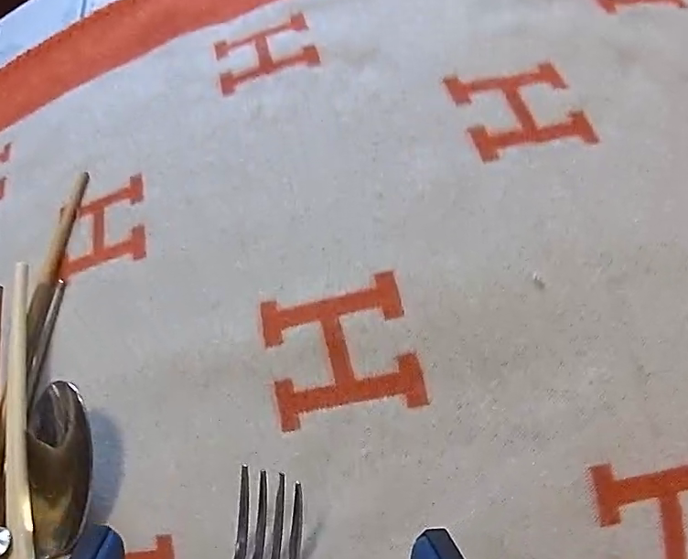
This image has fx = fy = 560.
[INFO] distance from camera to the spot at (250,213): 206 millimetres
[INFO] dist the spot at (549,146) to the spot at (621,156): 27 millimetres
[INFO] closest between the spot at (621,156) and the spot at (10,254): The spot at (621,156)
[INFO] distance from camera to the spot at (549,146): 188 millimetres
[INFO] more distant of the spot at (564,98) / the spot at (586,542): The spot at (564,98)
[INFO] the spot at (263,67) distance to camera: 240 millimetres
[INFO] spatial distance the spot at (250,213) to the spot at (263,67): 80 millimetres
[INFO] dist the spot at (564,98) to the spot at (586,542): 155 millimetres
